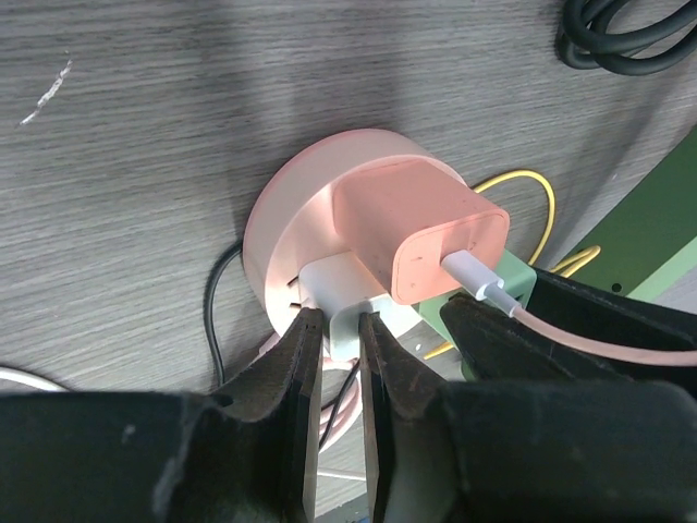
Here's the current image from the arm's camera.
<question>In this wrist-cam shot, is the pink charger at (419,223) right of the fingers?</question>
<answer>yes</answer>
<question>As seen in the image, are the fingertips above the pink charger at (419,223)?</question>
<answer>no</answer>
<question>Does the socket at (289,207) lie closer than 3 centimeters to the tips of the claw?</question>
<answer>no</answer>
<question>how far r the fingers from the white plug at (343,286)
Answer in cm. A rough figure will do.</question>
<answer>1</answer>
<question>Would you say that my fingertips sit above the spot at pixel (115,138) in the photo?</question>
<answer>no</answer>
